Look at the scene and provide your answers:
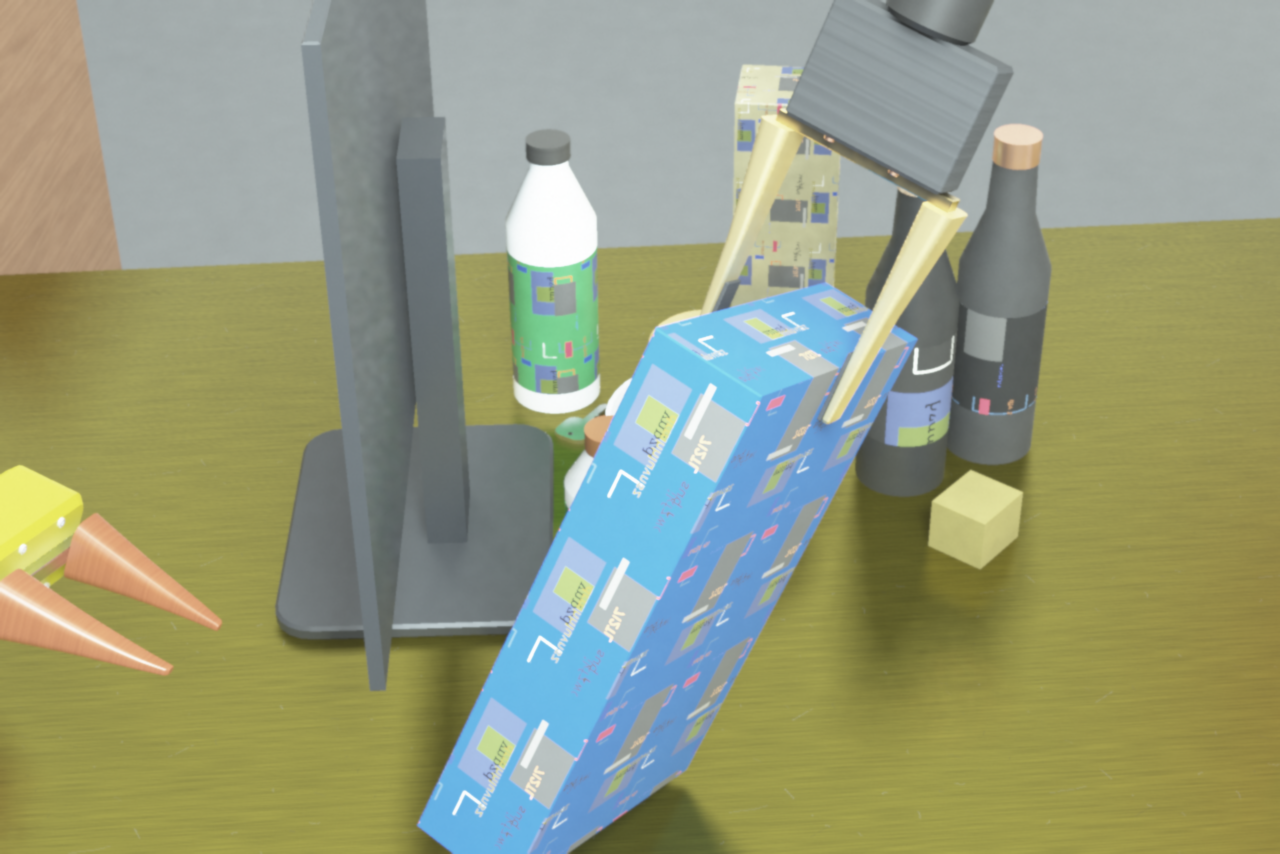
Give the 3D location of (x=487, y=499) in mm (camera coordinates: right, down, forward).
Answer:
(-100, 48, 1337)

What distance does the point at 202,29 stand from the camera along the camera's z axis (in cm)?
391.0

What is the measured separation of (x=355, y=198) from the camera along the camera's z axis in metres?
0.95

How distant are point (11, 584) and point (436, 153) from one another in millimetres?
346

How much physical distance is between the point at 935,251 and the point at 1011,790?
1.175 ft

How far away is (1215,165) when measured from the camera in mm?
3389

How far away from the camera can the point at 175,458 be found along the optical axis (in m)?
1.40

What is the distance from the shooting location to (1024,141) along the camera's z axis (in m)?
1.27

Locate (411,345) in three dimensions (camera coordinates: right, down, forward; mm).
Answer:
(-138, -49, 1232)

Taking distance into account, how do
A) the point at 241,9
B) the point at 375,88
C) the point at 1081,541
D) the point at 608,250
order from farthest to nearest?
the point at 241,9 → the point at 608,250 → the point at 1081,541 → the point at 375,88

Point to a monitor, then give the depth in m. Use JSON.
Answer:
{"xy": [397, 369], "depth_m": 1.138}

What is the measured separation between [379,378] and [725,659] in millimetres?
230

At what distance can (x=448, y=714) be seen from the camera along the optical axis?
3.860 ft

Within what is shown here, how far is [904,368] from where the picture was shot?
1298mm

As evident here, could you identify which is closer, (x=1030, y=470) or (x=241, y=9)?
(x=1030, y=470)

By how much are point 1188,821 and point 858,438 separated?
0.28m

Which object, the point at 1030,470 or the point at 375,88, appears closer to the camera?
the point at 375,88

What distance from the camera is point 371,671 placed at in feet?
3.36
